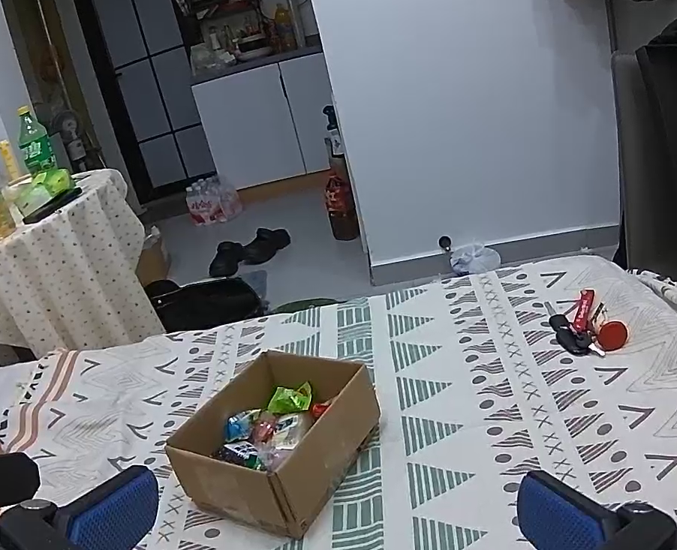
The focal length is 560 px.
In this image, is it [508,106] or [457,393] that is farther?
[508,106]

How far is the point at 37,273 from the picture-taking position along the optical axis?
1.077m

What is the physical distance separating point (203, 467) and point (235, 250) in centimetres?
186.0

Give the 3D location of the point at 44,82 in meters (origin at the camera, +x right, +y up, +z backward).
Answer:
(-1.870, 1.286, -3.112)

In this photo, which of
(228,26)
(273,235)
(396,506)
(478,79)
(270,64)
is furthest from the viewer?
(228,26)

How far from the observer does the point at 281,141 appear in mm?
2998

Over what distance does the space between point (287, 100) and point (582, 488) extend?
2.698 m

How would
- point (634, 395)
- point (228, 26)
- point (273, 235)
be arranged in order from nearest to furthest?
point (634, 395)
point (273, 235)
point (228, 26)

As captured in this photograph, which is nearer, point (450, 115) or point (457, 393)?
point (457, 393)

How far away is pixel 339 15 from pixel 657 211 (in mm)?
1136

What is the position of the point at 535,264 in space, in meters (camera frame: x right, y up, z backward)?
(0.336, 0.023, -0.919)

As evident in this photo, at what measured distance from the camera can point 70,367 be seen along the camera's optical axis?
3.258 feet

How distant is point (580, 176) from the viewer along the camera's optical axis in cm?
178.6

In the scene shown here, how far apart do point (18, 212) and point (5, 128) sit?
0.849 meters

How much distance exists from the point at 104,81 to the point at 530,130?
276.2cm

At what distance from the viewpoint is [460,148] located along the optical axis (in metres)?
1.771

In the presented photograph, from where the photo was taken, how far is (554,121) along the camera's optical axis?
1710 mm

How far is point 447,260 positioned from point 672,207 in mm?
1105

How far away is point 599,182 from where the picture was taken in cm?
179.0

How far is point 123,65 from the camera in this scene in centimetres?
326.1

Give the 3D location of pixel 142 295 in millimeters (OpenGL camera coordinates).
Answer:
(-468, -42, -1283)

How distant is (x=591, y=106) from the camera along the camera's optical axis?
1676 millimetres

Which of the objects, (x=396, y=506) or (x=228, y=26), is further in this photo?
(x=228, y=26)
